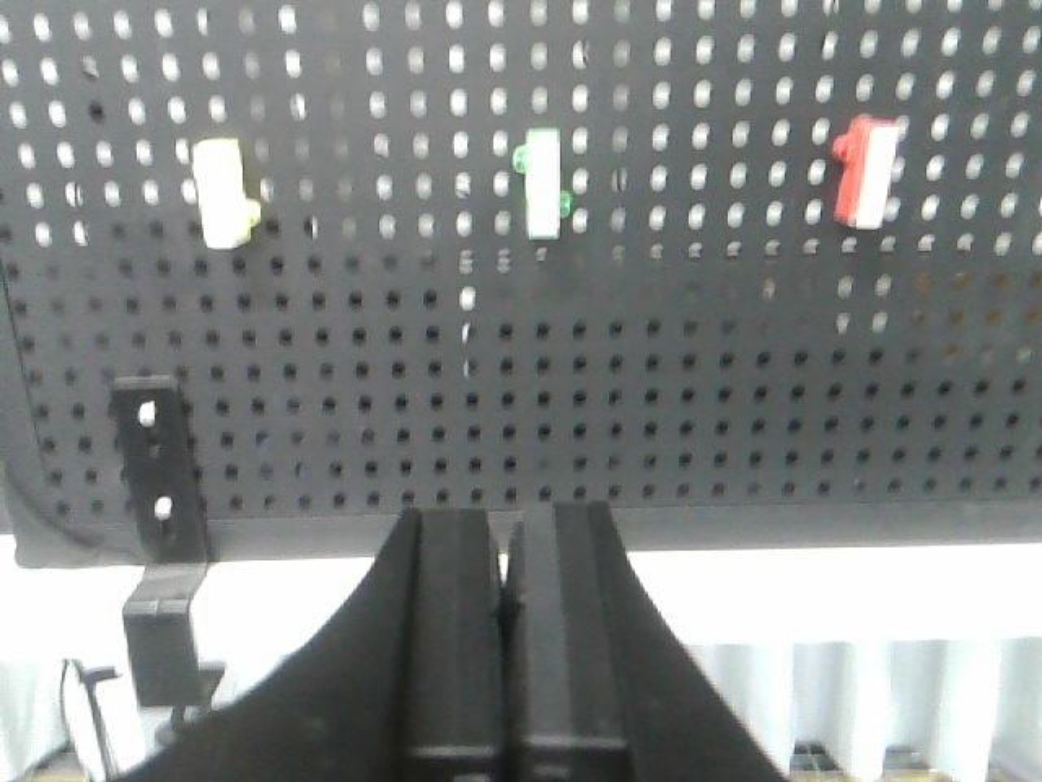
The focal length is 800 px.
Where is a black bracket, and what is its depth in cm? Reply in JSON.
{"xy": [147, 403], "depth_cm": 35.5}
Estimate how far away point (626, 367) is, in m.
0.349
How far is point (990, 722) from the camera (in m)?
1.290
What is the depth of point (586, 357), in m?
0.348
